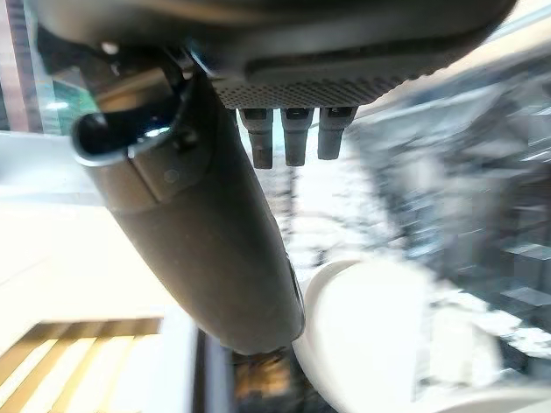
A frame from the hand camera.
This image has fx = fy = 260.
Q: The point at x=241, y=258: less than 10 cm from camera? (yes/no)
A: yes
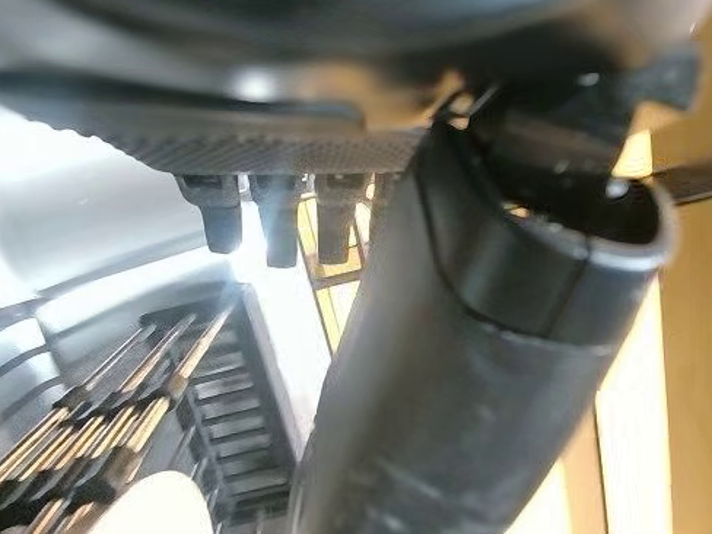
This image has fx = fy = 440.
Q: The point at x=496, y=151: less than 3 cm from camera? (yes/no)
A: no
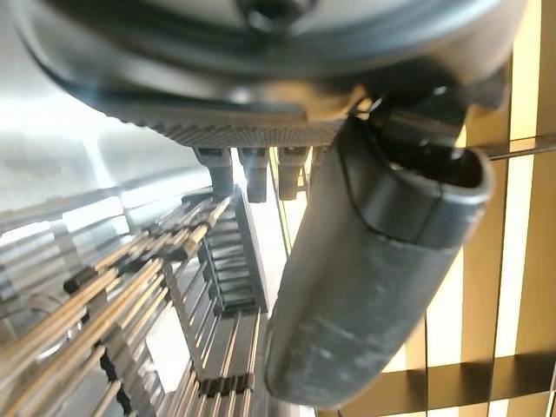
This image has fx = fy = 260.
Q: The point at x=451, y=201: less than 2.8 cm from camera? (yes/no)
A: no
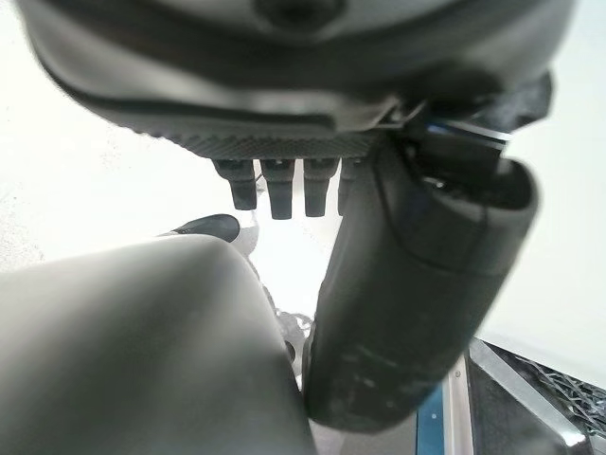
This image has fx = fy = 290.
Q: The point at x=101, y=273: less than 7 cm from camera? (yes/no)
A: no
